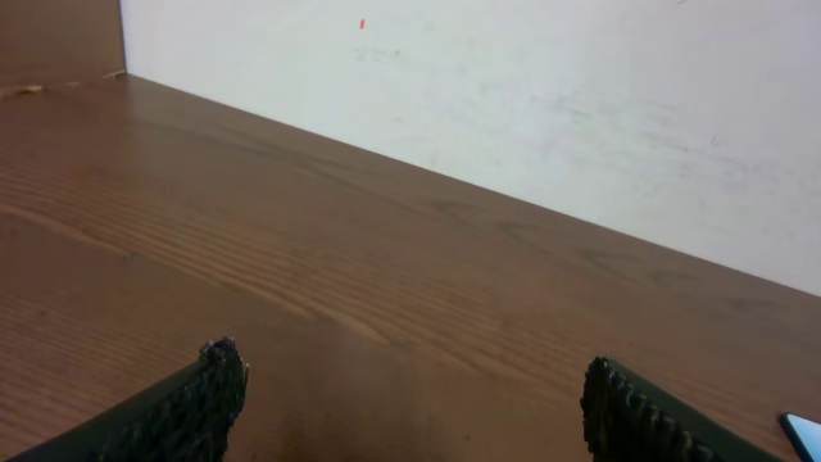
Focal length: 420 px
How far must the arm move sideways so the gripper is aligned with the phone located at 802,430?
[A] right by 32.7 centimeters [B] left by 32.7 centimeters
[A]
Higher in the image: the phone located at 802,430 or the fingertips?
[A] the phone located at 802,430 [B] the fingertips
[B]
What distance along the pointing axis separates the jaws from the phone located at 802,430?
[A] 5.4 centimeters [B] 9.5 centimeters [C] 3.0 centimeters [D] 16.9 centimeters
[D]
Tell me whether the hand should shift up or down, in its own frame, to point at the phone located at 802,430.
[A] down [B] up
[A]
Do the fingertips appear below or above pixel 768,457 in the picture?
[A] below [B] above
[B]
